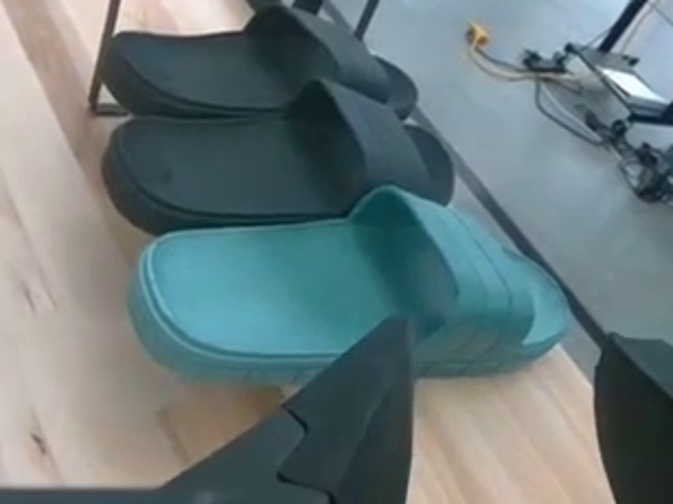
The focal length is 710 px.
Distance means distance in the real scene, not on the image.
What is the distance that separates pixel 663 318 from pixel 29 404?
2264 mm

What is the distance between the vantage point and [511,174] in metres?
2.501

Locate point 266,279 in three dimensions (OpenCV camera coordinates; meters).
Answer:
(-0.034, 0.013, 0.366)

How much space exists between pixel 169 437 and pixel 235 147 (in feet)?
0.537

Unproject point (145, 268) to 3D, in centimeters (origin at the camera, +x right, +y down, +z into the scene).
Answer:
(-8.4, 0.7, 33.4)

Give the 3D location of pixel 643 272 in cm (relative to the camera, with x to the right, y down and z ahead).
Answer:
(108.2, 7.6, 240.1)

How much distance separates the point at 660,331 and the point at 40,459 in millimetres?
2204

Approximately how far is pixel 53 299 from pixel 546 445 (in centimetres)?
28.1

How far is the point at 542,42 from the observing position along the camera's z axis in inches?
139.93

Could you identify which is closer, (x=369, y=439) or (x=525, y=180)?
(x=369, y=439)

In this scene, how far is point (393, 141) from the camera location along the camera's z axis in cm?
44.6

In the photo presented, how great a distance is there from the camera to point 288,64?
0.490m

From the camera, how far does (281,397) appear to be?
0.412 metres

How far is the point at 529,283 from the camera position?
42.5 cm

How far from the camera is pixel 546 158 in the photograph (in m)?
2.697

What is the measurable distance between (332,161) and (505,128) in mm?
2419

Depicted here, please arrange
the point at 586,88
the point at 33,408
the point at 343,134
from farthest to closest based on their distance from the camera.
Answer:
the point at 586,88
the point at 343,134
the point at 33,408

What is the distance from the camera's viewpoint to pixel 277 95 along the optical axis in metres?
0.472

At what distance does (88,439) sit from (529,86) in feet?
9.932

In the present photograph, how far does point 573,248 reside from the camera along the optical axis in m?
2.316

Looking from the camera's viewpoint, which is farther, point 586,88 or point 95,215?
point 586,88

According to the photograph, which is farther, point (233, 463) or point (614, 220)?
point (614, 220)

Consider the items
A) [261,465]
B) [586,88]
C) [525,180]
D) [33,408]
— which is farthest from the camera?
[586,88]
